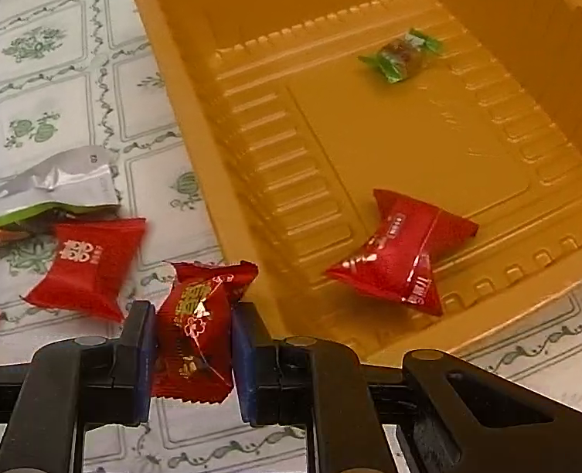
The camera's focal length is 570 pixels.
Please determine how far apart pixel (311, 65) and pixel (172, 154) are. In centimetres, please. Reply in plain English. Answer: As the crow flies, pixel (311, 65) to pixel (172, 154) is 10 cm.
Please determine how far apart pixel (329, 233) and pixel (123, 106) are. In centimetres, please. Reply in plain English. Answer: As the crow flies, pixel (329, 233) to pixel (123, 106) is 16 cm.
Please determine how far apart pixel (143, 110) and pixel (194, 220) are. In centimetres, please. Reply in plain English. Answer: As the crow flies, pixel (143, 110) to pixel (194, 220) is 9 cm.
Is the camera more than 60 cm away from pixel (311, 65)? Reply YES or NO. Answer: NO
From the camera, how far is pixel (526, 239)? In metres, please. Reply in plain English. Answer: The distance between the lens and pixel (526, 239) is 0.26 m.
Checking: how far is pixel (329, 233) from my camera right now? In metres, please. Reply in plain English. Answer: Looking through the camera, pixel (329, 233) is about 0.27 m away.
